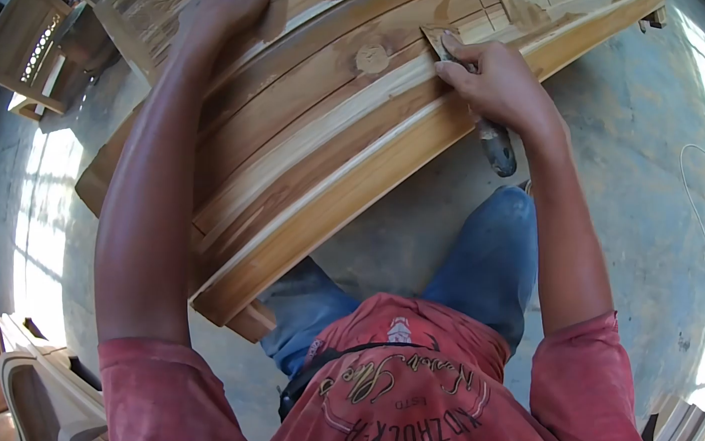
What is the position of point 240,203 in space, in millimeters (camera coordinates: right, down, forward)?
(-119, -19, 313)

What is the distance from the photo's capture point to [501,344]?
0.449m

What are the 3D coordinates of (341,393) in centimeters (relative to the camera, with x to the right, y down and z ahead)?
(-1.5, 18.6, 29.7)

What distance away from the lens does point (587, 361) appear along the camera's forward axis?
20.3cm

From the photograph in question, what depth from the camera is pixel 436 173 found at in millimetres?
819

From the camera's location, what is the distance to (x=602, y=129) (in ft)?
2.566

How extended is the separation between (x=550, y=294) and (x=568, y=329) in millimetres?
45

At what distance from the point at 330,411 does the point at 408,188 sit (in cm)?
64.5

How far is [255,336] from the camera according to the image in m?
0.389

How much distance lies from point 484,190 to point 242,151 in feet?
2.292

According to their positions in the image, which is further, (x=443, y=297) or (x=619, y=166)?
(x=619, y=166)

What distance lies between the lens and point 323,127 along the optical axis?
0.304m

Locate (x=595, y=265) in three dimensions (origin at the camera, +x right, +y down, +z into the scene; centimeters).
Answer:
(22.7, 3.7, 22.1)

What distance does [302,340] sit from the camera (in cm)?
50.4

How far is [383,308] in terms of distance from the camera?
52.9cm

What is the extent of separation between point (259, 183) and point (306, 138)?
0.067 m

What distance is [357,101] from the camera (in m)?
0.304

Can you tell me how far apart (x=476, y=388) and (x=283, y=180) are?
30.3cm

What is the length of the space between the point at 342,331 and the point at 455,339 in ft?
0.628
